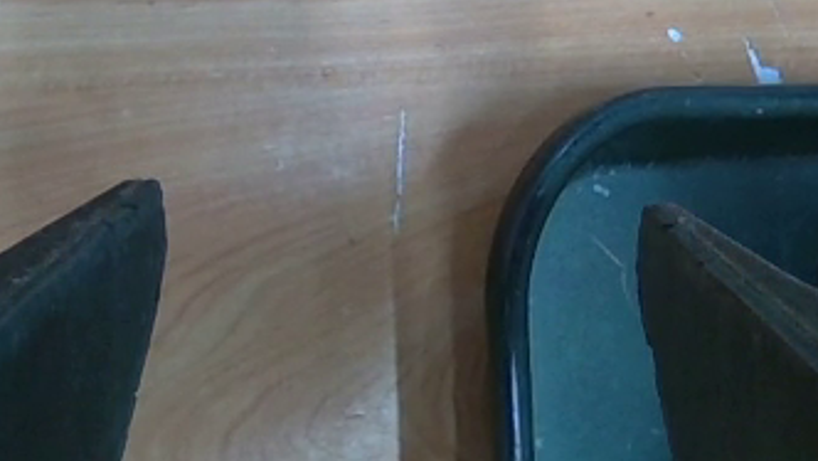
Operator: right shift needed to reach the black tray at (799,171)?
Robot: Yep.
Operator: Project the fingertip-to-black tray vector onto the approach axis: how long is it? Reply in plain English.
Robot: 4.9 cm forward.
